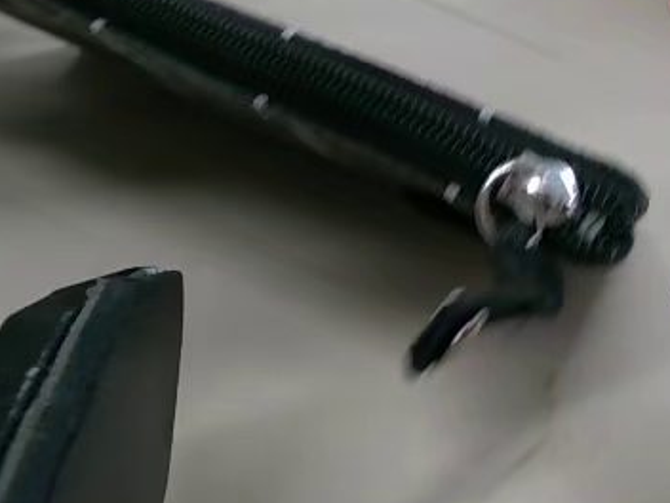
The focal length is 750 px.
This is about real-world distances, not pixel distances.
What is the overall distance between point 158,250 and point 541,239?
8.6cm

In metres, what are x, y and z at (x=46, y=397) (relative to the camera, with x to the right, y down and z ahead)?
(-0.024, 0.012, 0.063)

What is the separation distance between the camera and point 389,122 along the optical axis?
131mm

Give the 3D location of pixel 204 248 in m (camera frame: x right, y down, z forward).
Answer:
(-0.029, -0.001, 0.169)

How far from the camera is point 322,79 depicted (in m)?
0.136

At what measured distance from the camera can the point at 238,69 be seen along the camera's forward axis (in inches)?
5.64

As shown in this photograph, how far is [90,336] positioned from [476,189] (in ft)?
0.240

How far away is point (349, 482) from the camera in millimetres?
124

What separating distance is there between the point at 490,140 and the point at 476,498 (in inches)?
2.33

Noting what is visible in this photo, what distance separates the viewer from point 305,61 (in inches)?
5.43

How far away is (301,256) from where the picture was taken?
0.552ft

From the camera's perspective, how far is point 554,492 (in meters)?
0.125

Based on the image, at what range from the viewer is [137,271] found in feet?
0.280

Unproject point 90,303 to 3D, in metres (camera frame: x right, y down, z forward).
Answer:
(-0.025, 0.005, 0.076)

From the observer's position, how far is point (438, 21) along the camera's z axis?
0.347 meters

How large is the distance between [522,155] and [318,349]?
0.054m
